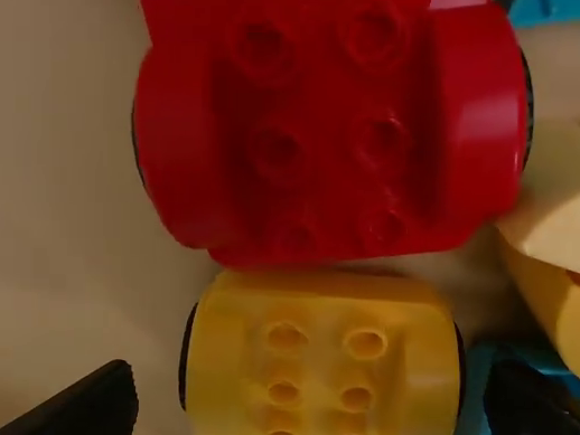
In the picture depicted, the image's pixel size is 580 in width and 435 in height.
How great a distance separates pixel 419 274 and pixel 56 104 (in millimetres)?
92

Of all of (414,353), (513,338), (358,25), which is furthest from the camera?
(513,338)

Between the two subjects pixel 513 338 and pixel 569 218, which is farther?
pixel 513 338

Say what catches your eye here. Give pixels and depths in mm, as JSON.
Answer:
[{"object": "yellow wheeled block", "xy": [320, 360], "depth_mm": 89}, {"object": "red wheeled block", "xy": [327, 136], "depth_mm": 67}]

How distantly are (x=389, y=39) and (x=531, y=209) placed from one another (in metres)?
0.035

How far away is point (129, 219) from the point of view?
108 mm

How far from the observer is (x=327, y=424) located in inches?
3.68

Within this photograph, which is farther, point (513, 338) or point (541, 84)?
point (513, 338)

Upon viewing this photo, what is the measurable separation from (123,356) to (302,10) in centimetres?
11.1

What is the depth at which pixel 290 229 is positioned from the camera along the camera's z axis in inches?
2.94

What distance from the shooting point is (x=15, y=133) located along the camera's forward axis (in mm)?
99

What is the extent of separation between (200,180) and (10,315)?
93 mm

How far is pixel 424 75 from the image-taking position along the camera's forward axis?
0.061m

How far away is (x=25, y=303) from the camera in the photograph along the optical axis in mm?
122

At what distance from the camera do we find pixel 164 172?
0.067 meters

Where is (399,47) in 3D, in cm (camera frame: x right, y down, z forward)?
(1.5, -2.4, 6.0)

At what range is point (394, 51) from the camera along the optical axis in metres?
0.061

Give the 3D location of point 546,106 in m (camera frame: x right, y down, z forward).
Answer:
(0.054, -0.023, 0.089)
